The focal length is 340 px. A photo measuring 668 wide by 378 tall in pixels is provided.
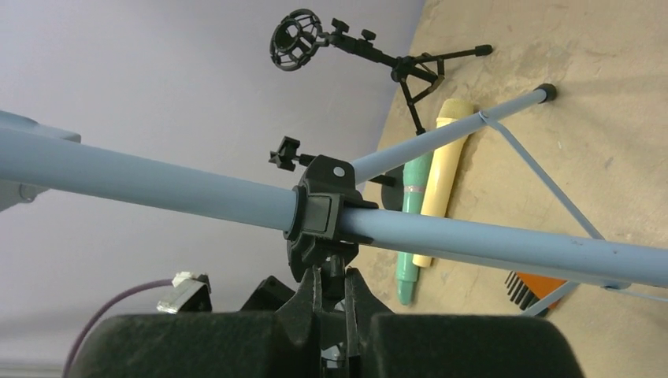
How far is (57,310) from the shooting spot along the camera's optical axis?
689 mm

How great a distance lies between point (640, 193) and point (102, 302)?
0.886 metres

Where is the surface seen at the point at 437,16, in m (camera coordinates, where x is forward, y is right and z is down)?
(0.622, 0.179, -0.323)

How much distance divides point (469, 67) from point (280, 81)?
0.356m

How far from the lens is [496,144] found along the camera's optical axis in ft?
1.379

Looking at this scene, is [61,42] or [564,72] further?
[61,42]

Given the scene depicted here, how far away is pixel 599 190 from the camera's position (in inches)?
11.63

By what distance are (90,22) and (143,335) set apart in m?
0.740

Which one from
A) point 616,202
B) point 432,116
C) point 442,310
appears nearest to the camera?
point 616,202

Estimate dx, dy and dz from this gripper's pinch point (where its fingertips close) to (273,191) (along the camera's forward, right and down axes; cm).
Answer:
(0.4, -2.7, -3.7)

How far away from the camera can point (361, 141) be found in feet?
2.455

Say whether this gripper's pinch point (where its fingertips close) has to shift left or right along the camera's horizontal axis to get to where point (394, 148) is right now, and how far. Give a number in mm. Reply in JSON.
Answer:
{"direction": "right", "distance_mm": 35}

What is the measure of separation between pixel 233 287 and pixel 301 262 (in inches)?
26.59

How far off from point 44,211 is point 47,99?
20.8 centimetres

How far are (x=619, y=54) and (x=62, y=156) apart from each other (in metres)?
0.413

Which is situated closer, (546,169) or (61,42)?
(546,169)

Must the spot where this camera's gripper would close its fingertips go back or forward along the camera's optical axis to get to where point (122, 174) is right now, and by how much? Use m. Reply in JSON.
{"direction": "back", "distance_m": 0.019}

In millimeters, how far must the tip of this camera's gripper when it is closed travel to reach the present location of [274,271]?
670

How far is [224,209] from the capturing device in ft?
0.464

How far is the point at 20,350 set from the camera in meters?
0.692

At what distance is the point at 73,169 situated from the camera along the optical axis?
0.400 ft

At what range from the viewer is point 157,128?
64.2 centimetres

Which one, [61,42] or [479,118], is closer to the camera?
[479,118]

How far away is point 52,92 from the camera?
1.922ft

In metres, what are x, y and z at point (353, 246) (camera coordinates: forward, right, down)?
(0.148, 0.006, 0.023)

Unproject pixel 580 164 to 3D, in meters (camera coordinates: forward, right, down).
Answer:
(0.317, 0.225, -0.027)

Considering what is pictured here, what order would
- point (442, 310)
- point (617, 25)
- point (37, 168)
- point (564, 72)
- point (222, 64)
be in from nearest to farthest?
point (37, 168) < point (617, 25) < point (564, 72) < point (442, 310) < point (222, 64)
